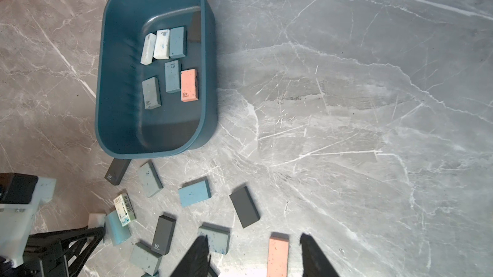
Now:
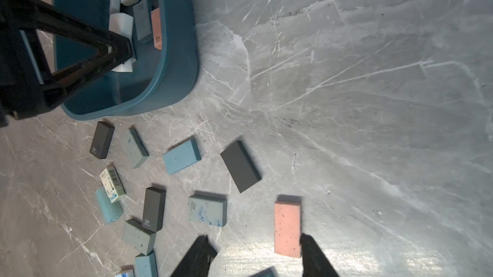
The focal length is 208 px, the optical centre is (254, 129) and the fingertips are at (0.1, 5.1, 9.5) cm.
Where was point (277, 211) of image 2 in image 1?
[272, 245]
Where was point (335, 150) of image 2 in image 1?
[316, 202]
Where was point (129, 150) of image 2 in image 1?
[147, 182]
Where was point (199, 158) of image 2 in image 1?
[210, 195]
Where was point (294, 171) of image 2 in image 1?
[285, 214]
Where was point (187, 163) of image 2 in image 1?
[199, 199]
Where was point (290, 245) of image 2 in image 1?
[279, 271]
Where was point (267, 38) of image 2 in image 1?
[273, 111]
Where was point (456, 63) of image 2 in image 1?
[395, 155]
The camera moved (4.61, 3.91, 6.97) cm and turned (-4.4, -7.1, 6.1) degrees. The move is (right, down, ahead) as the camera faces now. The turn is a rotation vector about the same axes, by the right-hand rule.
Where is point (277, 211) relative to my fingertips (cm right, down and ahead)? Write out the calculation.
In image 1: (272, 245)
Lens distortion: small
With the camera's turn undone = (272, 245) rotated by (4.4, 7.1, -6.1) degrees = (308, 223)
Shift in x = 308 - 277 = 31 px
Pixels from centre = 308 - 254 = 54 px
Depth = (focal length * move right - pixels from centre * move ahead) / shift = (208 * 4.61 - 54 * 6.97) / 31 = (958.88 - 376.38) / 31 = 582.5 / 31 = 18.8 cm
Right of the camera ≈ 2.1 cm
Down from the camera ≈ 7.0 cm
Offset = (right, down, depth) - fingertips = (2.1, 7.0, 18.8) - (0.1, 5.1, 9.5) = (2.0, 1.9, 9.3) cm
If I closed now, would that point be between the fingertips? no
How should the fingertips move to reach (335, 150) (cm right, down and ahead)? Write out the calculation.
In image 1: (316, 202)
Lens distortion: small, but non-square pixels can throw off triangulation
Estimated depth ≈ 19.0 cm
Right of the camera = (x - centre x) * depth / focal length = (335 - 254) * 19.0 / 208 = 7.4 cm
Down from the camera = (y - centre y) * depth / focal length = (150 - 129) * 19.0 / 208 = 1.9 cm
Offset = (right, down, depth) - fingertips = (7.4, 1.9, 19.0) - (0.1, 5.1, 9.5) = (7.3, -3.2, 9.5) cm
If I closed now, would that point be between the fingertips? no
